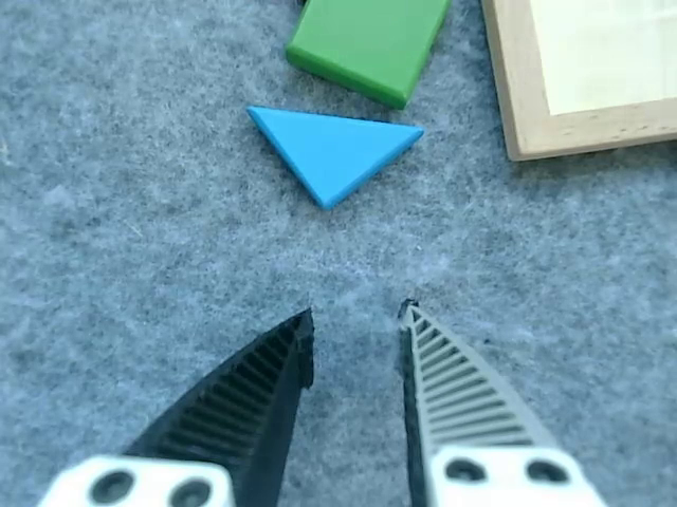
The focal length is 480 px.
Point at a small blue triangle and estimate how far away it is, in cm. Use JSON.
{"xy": [334, 153], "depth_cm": 12.2}
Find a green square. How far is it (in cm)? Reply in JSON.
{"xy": [365, 44], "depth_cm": 12.2}
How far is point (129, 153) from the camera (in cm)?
12.9
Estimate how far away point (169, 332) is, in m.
0.126
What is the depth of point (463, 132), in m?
0.130
